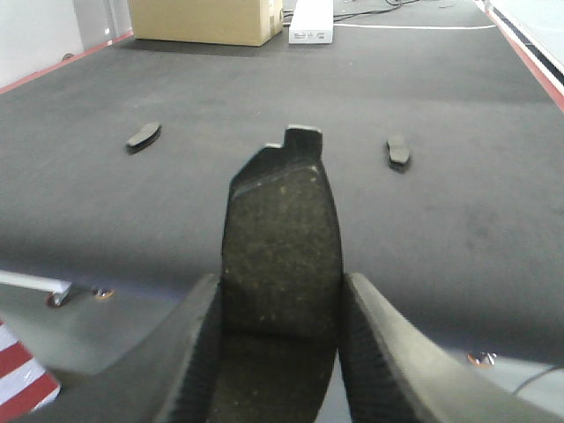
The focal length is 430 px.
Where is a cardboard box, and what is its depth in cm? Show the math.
Pixel: (243, 22)
Edge pixels: (132, 22), (282, 22)
Apparent size = 282 - 132 = 150 px
Real size ≈ 50.3 cm
Depth = focal length · real size / apparent size = 430 · 50.3 / 150 = 144.2 cm
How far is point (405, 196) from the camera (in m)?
0.633
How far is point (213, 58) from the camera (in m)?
1.279
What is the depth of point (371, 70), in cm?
115.4
